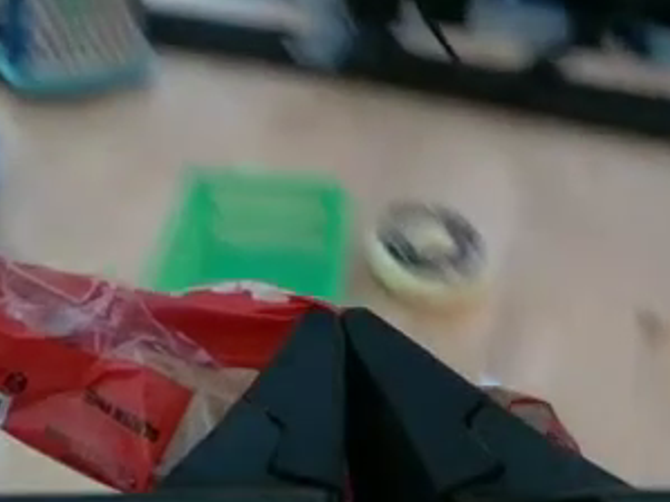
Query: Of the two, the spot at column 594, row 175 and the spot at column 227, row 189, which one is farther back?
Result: The spot at column 594, row 175
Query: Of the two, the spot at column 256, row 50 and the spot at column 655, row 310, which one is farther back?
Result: The spot at column 256, row 50
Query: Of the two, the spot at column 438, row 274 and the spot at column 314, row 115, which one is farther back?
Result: The spot at column 314, row 115
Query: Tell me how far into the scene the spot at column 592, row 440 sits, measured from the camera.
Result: About 43.7 centimeters
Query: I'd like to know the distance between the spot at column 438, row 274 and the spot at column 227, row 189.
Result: About 15.6 centimeters
